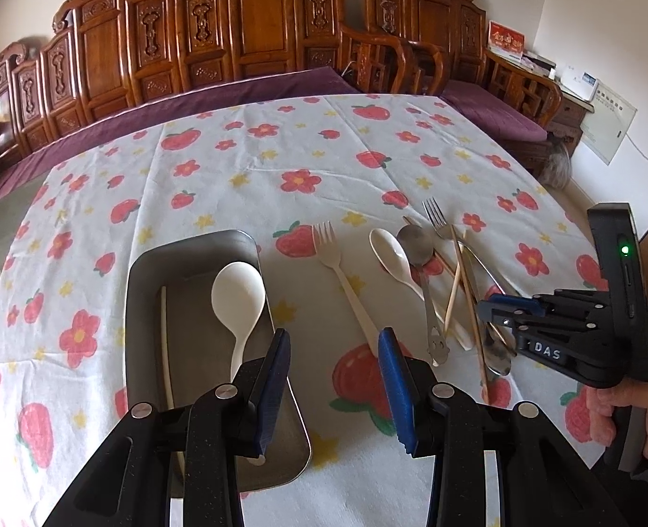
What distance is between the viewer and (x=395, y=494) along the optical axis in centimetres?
17.0

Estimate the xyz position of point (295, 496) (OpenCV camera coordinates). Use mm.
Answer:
(-24, 178, 169)

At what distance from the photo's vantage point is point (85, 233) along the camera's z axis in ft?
1.053

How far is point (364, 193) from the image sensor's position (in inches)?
14.81

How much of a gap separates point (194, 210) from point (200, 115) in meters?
0.328

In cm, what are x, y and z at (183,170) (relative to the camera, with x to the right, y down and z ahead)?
(-22.1, -14.5, 40.3)

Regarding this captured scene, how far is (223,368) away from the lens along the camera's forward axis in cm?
22.8

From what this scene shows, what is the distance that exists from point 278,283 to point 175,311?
4.29 inches

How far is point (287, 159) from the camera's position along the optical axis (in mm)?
418

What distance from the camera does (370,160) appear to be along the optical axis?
1.397 ft

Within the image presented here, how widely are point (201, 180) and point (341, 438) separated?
0.374m

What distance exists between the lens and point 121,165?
423 mm

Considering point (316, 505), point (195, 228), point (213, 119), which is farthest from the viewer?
point (213, 119)

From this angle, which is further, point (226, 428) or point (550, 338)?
point (550, 338)

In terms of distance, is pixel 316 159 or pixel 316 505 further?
pixel 316 159

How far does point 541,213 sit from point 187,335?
533 mm

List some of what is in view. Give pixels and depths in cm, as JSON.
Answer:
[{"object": "steel tray", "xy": [147, 273], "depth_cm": 24.2}]

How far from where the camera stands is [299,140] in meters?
0.456
